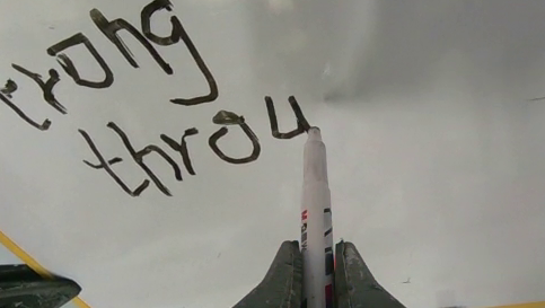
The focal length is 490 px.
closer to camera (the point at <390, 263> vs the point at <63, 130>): the point at <63, 130>
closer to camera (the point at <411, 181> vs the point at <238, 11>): the point at <238, 11>
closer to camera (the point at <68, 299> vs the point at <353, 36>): the point at <353, 36>
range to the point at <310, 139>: 176 millimetres
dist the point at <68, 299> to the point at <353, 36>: 238 millimetres
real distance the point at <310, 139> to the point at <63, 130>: 111 millimetres
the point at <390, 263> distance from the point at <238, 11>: 166 millimetres
